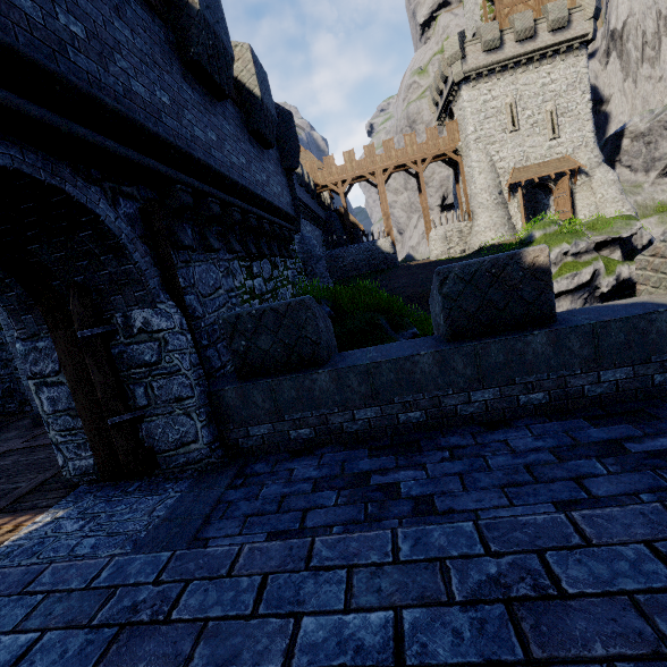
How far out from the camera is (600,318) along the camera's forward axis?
438 cm

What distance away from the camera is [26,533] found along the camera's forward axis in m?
4.27

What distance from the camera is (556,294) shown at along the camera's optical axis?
65.9 feet

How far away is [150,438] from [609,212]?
3811cm

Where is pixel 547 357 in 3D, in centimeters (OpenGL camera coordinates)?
(258, -30, -441)

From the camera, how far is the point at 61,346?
4794 mm

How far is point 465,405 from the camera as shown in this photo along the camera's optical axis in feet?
15.2

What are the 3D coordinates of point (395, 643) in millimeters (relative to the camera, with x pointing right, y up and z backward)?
(201, -1013, -1165)

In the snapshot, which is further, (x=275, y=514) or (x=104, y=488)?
(x=104, y=488)

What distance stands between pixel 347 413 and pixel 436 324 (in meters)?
1.94

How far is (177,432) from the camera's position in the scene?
484 centimetres

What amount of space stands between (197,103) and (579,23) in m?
38.0

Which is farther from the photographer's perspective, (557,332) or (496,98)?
(496,98)

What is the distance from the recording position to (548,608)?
3.86 ft

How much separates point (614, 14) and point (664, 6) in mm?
5092

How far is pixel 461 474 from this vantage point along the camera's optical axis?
3.71 meters

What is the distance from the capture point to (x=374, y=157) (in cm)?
3630

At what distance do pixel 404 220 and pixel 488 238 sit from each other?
4353cm

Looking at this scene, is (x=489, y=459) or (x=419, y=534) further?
(x=489, y=459)

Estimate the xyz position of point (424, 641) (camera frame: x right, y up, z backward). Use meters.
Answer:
(0.29, -1.00, -1.15)

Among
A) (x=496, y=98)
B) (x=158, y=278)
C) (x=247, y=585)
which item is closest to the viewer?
(x=247, y=585)

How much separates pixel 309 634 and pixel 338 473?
301 centimetres

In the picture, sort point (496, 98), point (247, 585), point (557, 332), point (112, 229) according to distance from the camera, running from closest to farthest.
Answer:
point (247, 585) < point (112, 229) < point (557, 332) < point (496, 98)
